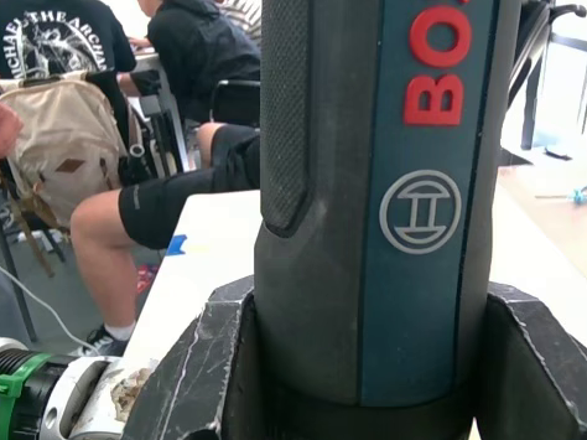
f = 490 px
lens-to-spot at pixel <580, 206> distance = 52.6 centimeters
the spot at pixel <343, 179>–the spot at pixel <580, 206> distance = 56.3 centimeters
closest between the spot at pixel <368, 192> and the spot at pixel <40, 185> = The spot at pixel <368, 192>
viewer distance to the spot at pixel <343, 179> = 6.2 centimeters
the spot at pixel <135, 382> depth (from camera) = 23.3 centimeters
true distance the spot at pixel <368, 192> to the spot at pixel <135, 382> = 20.6 centimeters
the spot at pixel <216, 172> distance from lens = 127.2 centimeters
